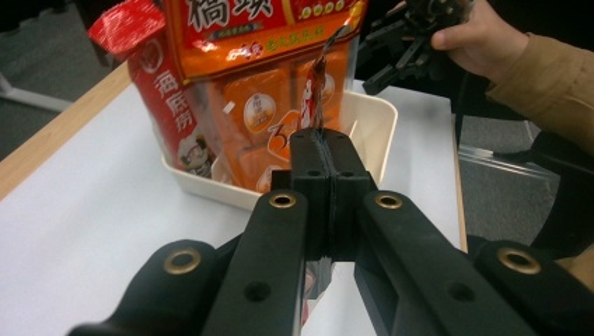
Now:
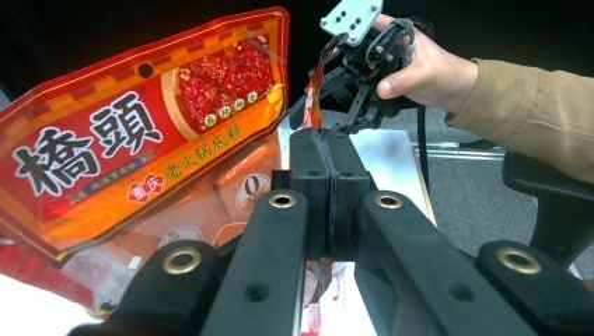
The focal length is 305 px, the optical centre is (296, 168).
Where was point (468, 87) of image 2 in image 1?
[515, 56]
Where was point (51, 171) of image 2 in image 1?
[201, 9]
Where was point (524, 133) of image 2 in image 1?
[559, 109]
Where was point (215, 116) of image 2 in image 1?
[310, 11]
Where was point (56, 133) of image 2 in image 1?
out of view
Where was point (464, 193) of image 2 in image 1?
[486, 200]
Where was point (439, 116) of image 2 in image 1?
[478, 124]
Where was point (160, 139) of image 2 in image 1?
[270, 14]
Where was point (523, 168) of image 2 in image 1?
[551, 146]
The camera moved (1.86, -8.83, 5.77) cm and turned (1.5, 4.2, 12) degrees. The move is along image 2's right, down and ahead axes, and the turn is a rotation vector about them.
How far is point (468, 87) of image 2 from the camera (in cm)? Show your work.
In image 1: (515, 56)
Lens distortion: small
With the camera's turn undone = (515, 56) rotated by (-1.5, -4.2, -12) degrees = (456, 31)
Parallax in y = 31 − 87 = -56 px
Pixels from centre = 31 − 168 = -137 px
Depth = (focal length × move down − pixels from centre × move ahead) ÷ parallax = (305 × (-8.83) − (-137) × 5.77) ÷ (-56) = (-2693.15 − (-790.49)) ÷ (-56) = -1902.66 ÷ (-56) = 34.0 cm
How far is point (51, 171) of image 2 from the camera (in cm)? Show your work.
In image 1: (201, 9)
Lens distortion: small
With the camera's turn undone = (201, 9) rotated by (-1.5, -4.2, -12) degrees = (146, 40)
Parallax in y = 40 − 171 = -131 px
Pixels from centre = 40 − 168 = -128 px
Depth = (focal length × move down − pixels from centre × move ahead) ÷ parallax = (305 × (-8.83) − (-128) × 5.77) ÷ (-131) = (-2693.15 − (-738.56)) ÷ (-131) = -1954.59 ÷ (-131) = 14.9 cm
